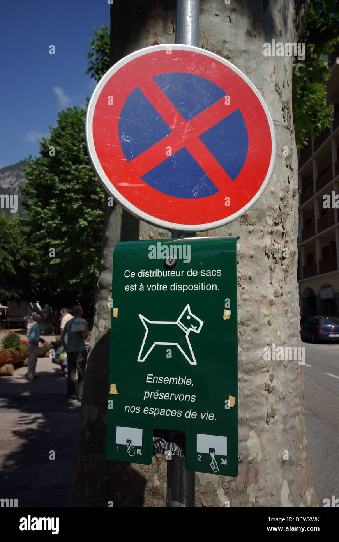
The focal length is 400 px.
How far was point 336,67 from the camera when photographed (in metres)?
28.5

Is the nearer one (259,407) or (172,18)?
(259,407)

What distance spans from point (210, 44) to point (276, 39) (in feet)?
1.40

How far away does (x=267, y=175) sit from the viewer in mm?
1581

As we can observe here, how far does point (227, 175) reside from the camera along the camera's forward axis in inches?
60.9

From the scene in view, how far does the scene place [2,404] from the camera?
24.1 ft

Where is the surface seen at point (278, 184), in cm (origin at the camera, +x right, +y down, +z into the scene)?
(59, -46, 213)

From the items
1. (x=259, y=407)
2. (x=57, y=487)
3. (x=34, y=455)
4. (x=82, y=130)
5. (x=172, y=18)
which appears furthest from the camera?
(x=82, y=130)

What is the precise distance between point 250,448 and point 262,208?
46.1 inches

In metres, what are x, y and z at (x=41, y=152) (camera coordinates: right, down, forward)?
(-7.32, -6.77, 22.64)

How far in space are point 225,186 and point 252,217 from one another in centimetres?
54

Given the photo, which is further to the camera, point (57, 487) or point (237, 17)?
point (57, 487)

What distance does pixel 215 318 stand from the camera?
1.34 metres

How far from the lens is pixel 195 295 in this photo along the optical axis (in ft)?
4.47

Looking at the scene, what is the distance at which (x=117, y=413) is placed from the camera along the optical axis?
1414 mm

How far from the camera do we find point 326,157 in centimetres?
3469

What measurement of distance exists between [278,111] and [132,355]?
1.64 m

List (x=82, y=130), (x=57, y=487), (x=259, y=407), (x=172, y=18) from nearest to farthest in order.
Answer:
1. (x=259, y=407)
2. (x=172, y=18)
3. (x=57, y=487)
4. (x=82, y=130)

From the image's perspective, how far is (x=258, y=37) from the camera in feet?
7.22

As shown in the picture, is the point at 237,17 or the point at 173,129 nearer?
the point at 173,129

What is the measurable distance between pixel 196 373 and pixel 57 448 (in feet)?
14.5

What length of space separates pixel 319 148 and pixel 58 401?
32.1m

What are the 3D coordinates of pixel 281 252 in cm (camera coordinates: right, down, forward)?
(59, -10, 208)
